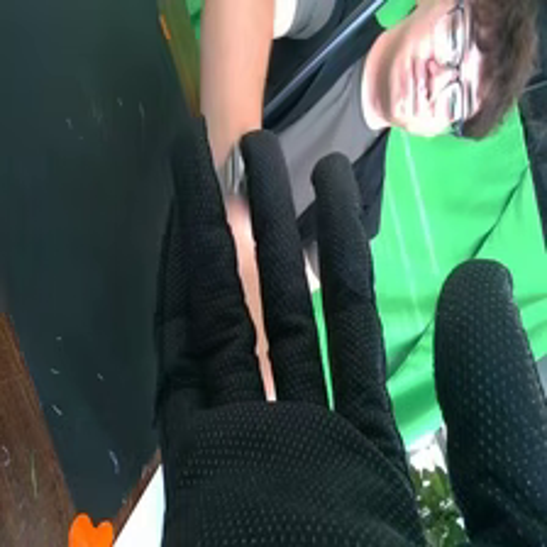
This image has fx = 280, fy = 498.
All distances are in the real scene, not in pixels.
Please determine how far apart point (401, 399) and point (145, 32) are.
143.7 centimeters
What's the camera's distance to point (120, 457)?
18.3 centimeters
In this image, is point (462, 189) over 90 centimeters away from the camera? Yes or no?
yes
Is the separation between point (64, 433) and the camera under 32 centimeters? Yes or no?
yes
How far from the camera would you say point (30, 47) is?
19.3 centimeters
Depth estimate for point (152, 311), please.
24.5 centimeters
